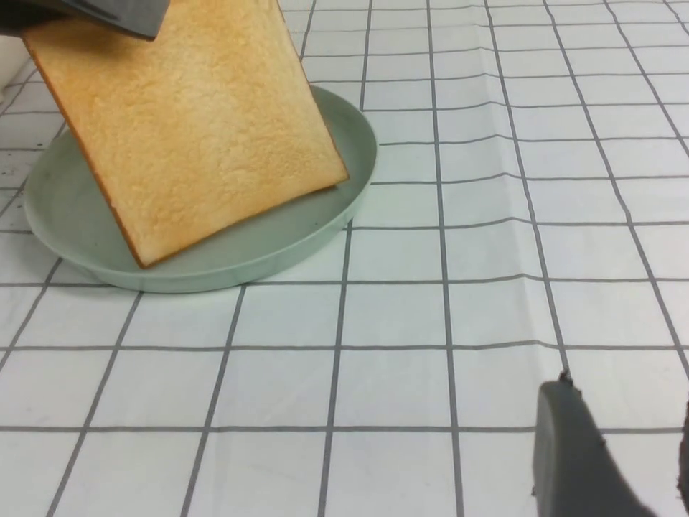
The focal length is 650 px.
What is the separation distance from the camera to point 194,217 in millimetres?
325

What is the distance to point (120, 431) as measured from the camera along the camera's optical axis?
0.861 ft

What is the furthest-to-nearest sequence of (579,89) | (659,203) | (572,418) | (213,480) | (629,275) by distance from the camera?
1. (579,89)
2. (659,203)
3. (629,275)
4. (213,480)
5. (572,418)

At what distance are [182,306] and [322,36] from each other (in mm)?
286

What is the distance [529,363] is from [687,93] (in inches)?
9.83

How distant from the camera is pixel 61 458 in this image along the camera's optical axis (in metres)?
0.26

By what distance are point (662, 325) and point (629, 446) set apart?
65 mm

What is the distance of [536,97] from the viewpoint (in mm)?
420

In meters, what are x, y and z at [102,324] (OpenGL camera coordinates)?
(-0.111, -0.031, -0.306)

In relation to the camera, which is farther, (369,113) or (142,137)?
(369,113)

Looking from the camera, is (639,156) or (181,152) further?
(639,156)

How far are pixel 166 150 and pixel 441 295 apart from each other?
148 millimetres

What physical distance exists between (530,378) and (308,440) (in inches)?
3.64

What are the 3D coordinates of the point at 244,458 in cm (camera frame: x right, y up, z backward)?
(-3.8, -7.6, -24.8)

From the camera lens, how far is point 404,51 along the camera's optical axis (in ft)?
1.58

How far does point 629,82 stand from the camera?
42.3 centimetres

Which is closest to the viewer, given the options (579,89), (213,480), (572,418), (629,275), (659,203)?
(572,418)

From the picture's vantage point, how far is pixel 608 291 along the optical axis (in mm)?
291

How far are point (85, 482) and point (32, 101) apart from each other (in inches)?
12.48

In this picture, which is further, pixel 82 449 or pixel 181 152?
pixel 181 152

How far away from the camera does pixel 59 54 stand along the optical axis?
0.953ft

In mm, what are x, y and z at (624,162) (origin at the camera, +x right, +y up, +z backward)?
(158, 54, -361)

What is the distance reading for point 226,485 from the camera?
9.49 inches
